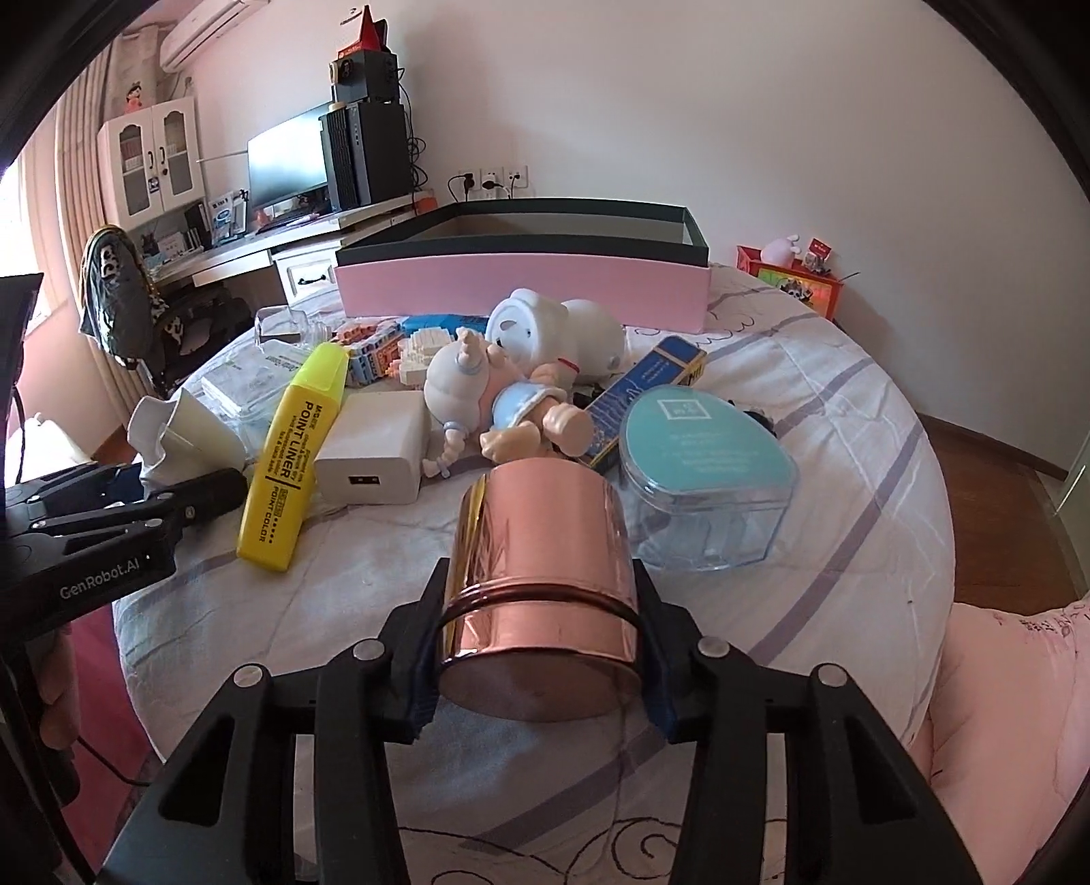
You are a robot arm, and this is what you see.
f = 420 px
how far away is the yellow highlighter seen at column 281, row 487 from the teal-lidded container seen at column 706, row 480
(in cm) A rough figure will do.
Answer: 14 cm
I'm wondering how far the striped cloth seen at column 853, row 585 is from the copper canister seen at column 539, row 613. (in cm) A rough figure will do.
Answer: 11 cm
Judging by the image, how wide do you think the copper canister is? (in cm) A rough figure will do.
Answer: 4 cm
